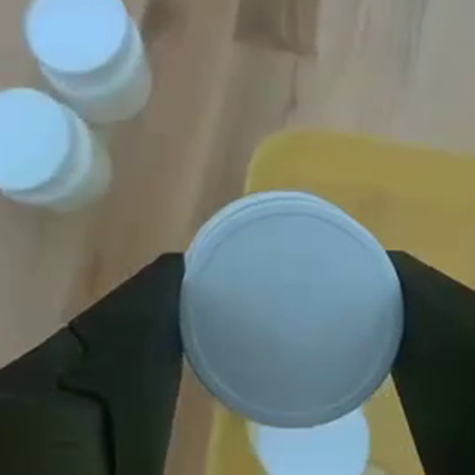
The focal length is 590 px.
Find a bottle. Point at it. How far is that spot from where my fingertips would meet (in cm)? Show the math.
Where the fingertips would meet: at (285, 274), depth: about 10.9 cm
Bottle: at (84, 41), depth: about 20.8 cm
Ahead = object depth - fingertip depth = 20.8 - 10.9 = 9.9 cm
Right of the fingertips: about -6.1 cm
Down from the fingertips: about -6.5 cm
Total distance = sqrt(ahead^2 + right^2 + down^2) = sqrt(9.9^2 + (-6.1)^2 + (-6.5)^2) = 13.3 cm
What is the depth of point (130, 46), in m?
0.217
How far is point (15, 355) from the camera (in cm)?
26.0
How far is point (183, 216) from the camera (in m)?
0.271
